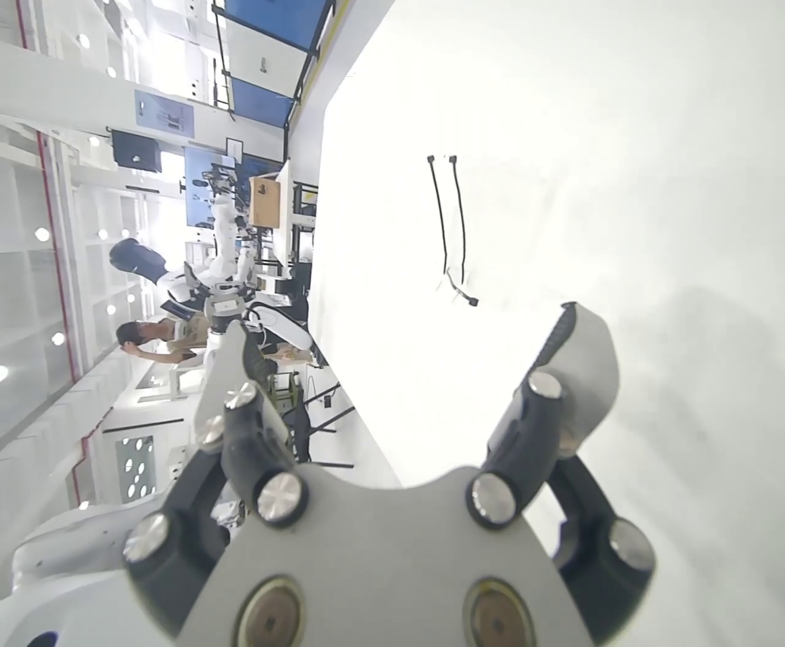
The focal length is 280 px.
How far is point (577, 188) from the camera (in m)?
0.156
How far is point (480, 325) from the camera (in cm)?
22.6
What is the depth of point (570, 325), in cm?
8.9
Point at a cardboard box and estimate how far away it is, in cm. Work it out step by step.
Position in the image: (265, 192)
Edges: (265, 177), (265, 227)
Size in the image = 227 − 177 = 50 px
True size ≈ 29.4 cm
Depth = focal length × true size / size in the image = 280 × 29.4 / 50 = 164.6 cm
